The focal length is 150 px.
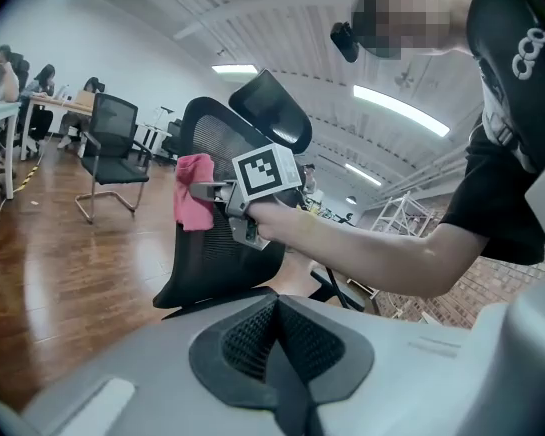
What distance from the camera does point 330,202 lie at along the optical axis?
481.8 cm

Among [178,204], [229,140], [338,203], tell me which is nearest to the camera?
[178,204]

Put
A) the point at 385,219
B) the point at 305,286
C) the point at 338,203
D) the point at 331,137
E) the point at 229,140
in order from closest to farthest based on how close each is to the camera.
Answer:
1. the point at 229,140
2. the point at 305,286
3. the point at 385,219
4. the point at 331,137
5. the point at 338,203

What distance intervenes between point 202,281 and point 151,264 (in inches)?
35.46

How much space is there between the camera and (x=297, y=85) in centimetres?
240.8

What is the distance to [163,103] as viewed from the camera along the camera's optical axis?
7.769 feet

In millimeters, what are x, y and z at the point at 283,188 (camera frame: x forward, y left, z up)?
(196, -14, 39)

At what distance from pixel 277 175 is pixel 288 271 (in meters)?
1.846

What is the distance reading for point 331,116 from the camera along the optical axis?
3062 millimetres

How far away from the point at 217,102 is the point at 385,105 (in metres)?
1.937

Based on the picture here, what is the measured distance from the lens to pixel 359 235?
0.202 meters

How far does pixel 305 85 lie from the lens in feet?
7.585

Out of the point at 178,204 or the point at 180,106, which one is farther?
the point at 180,106

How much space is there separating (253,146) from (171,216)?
1.594 m

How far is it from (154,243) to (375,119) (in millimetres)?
3733

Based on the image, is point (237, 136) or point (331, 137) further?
point (331, 137)

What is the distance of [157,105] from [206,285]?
12.689ft

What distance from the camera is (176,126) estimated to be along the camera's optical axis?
287.4 centimetres

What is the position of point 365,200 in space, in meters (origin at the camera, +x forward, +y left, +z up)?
(4.355, -2.946, 0.577)

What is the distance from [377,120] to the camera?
220.1 centimetres

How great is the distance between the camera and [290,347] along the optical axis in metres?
0.082

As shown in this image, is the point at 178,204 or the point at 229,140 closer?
the point at 178,204

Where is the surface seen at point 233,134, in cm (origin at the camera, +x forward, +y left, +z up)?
(36.4, 10.2, 21.9)
